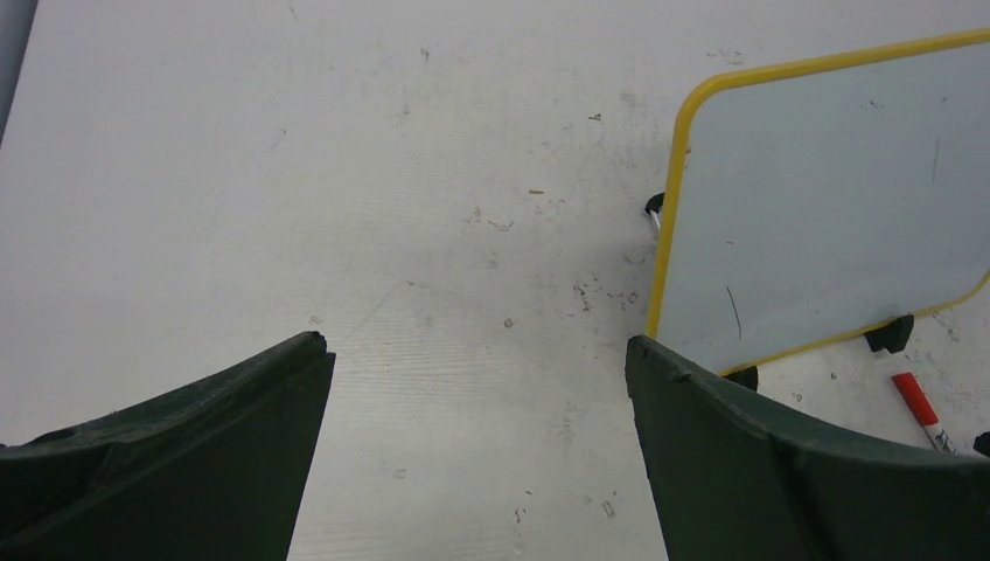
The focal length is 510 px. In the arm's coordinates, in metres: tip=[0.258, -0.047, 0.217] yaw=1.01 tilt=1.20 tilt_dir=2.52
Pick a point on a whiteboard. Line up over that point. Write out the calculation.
Whiteboard: pixel (827, 228)
Spot straight below the gripper: (442, 403)
Offset right in the picture ≈ 0.218 m
Offset up in the picture ≈ 0.096 m
Picture right, in the arm's axes = (cos(yaw), sin(yaw)) = (cos(1.01), sin(1.01)) = (0.532, 0.847)
Picture up, in the arm's axes = (-sin(yaw), cos(yaw)) = (-0.847, 0.532)
Move = offset right · picture right + offset up · picture up = 0.218 · (0.532, 0.847) + 0.096 · (-0.847, 0.532) = (0.035, 0.236) m
Target = tip + move = (0.258, -0.047) + (0.035, 0.236) = (0.293, 0.189) m
Distance to move = √(0.035² + 0.236²) = 0.239 m
Lined up before the move (within 0.02 m)? 0.239 ≥ 0.02, so no
